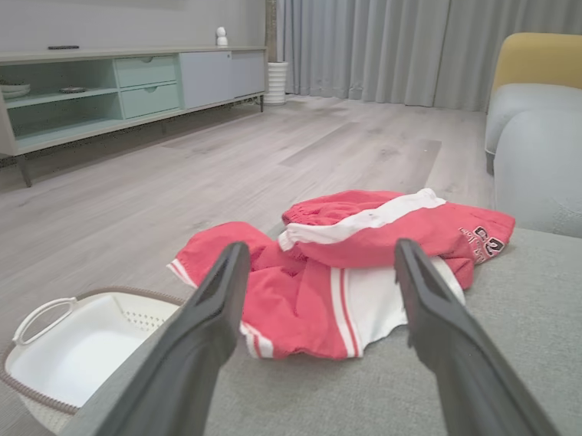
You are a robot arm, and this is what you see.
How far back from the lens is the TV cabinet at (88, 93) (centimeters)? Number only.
178.7
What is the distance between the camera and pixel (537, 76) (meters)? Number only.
2.422
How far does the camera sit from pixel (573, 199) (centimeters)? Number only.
64.1
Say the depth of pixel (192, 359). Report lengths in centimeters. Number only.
7.1
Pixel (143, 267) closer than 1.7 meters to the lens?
Yes
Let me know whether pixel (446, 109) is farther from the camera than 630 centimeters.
No
